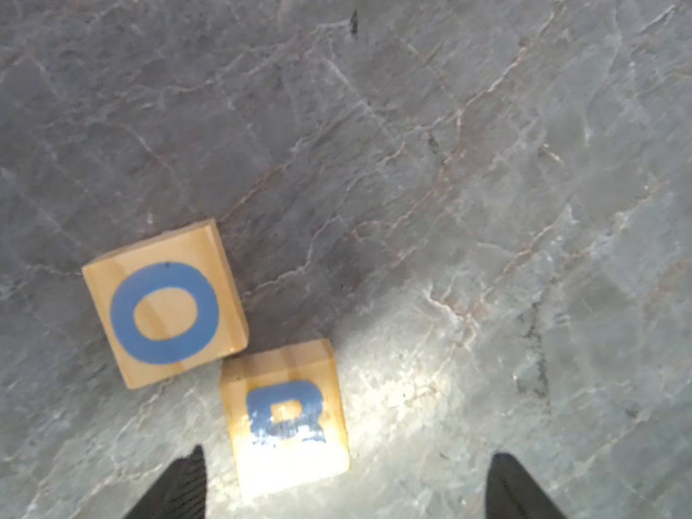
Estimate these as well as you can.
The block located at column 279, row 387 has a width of 2.9 centimetres.
